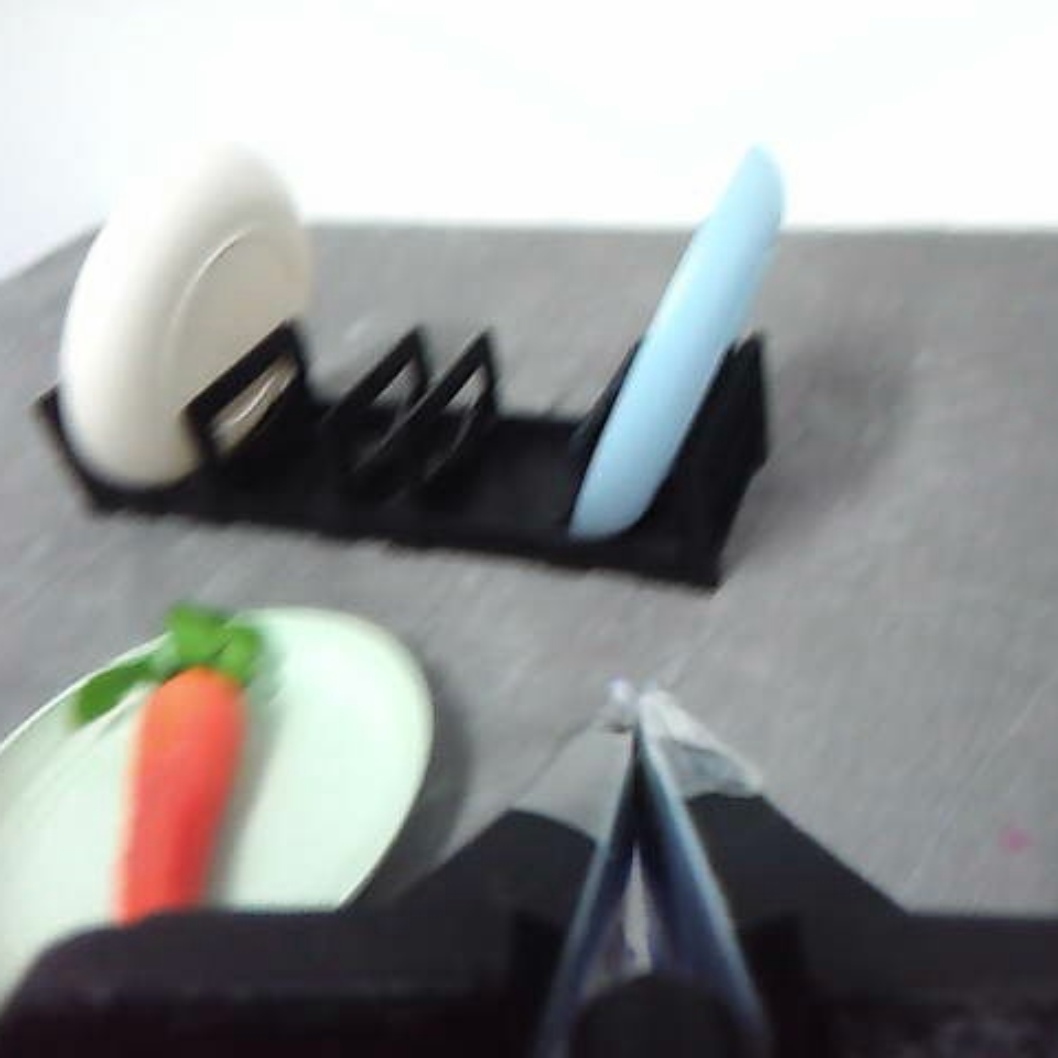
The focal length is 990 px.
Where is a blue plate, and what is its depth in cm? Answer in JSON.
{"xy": [677, 340], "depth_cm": 38.4}
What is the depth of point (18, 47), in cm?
91.4
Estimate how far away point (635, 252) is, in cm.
80.7
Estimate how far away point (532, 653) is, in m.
0.471
